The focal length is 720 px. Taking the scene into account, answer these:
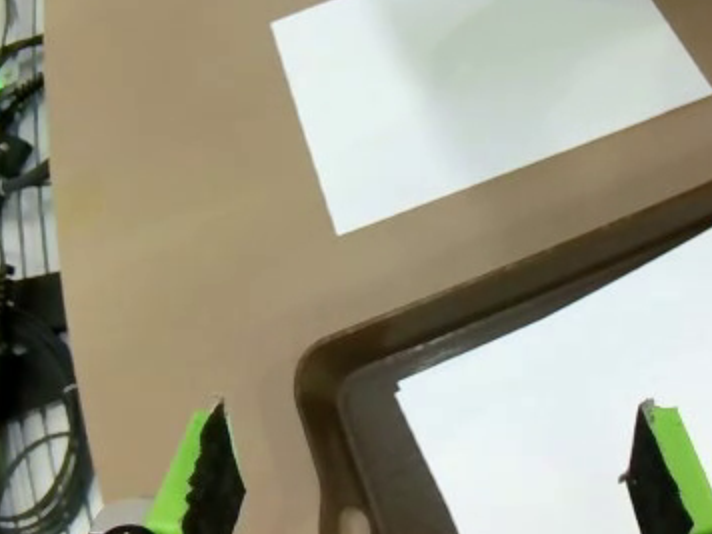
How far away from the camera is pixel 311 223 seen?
1.673 ft

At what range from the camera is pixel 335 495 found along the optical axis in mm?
421

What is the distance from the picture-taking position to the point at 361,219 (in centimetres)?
50.2

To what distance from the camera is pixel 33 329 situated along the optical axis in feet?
2.225

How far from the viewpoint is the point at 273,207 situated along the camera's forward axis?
0.521 m

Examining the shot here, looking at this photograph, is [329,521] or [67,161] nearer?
[329,521]

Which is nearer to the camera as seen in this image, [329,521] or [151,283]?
[329,521]

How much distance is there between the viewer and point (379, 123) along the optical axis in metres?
0.526

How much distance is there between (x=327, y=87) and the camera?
0.548 meters

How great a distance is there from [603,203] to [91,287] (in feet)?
1.251

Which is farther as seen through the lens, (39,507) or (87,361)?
(39,507)

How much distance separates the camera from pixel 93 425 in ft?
1.617

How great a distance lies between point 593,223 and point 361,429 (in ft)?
0.668

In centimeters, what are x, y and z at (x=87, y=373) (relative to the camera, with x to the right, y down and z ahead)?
(-20.0, 8.0, 50.9)

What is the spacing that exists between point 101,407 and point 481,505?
10.76 inches

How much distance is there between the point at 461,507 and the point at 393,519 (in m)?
0.042

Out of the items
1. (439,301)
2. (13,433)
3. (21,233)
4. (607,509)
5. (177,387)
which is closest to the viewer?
(607,509)

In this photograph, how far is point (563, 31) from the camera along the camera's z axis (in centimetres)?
52.0

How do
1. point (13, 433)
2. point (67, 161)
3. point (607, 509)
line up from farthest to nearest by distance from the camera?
point (13, 433) → point (67, 161) → point (607, 509)

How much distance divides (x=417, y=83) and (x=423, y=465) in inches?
10.99

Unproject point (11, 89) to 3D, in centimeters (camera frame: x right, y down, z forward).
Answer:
(-43.5, -21.1, 81.2)

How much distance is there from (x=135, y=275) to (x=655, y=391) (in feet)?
1.223

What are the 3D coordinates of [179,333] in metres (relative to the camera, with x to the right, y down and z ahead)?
(-0.126, 0.048, 0.503)
